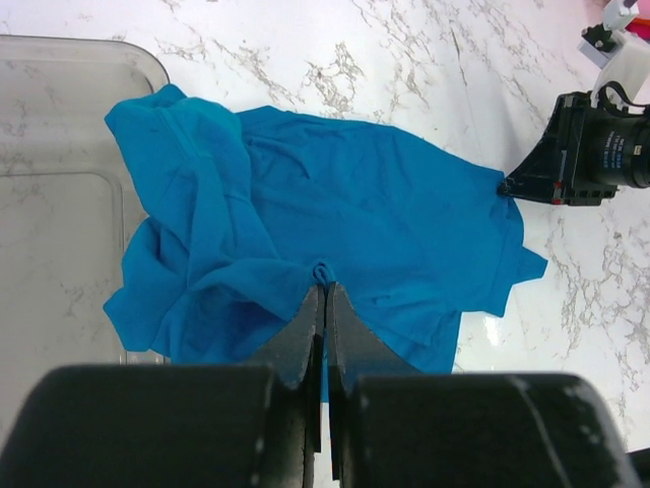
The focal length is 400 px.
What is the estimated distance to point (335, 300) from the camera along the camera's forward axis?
124 mm

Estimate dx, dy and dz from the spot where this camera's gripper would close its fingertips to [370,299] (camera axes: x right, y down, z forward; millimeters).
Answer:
(38, 30, 214)

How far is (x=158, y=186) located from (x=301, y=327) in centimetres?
17.5

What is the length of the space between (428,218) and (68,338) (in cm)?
34.8

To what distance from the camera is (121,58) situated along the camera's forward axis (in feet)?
0.995

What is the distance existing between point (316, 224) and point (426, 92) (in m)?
0.220

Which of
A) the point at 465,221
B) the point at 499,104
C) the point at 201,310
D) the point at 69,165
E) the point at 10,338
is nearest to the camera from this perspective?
the point at 201,310

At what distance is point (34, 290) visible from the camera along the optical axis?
1.072 ft

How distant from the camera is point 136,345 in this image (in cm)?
23.1

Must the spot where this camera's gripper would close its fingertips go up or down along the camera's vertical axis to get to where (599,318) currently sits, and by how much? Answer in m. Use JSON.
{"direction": "down", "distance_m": 0.063}

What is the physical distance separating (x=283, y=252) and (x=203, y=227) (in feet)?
0.463

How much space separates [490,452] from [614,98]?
0.422 m

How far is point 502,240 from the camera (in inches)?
16.84

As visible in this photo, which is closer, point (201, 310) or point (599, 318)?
point (201, 310)

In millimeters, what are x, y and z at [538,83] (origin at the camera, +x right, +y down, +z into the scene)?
(270, -210, 512)

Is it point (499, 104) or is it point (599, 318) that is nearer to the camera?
point (599, 318)

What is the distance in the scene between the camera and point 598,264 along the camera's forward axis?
1.497 feet

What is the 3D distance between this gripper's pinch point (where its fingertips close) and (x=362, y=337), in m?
0.056

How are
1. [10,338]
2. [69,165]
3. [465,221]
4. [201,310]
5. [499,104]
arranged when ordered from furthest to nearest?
[499,104] → [465,221] → [69,165] → [10,338] → [201,310]

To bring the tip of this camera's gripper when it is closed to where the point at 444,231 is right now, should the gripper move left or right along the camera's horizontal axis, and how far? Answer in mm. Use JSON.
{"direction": "right", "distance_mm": 121}

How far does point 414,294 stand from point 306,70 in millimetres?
271

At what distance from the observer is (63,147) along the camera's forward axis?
36.2cm

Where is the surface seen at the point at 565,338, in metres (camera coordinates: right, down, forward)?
(0.251, 0.099, 0.422)

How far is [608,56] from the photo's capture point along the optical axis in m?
0.333

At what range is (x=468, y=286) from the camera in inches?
15.66

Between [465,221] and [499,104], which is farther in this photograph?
[499,104]

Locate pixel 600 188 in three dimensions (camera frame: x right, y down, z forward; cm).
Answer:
(24.8, -5.2, 36.2)
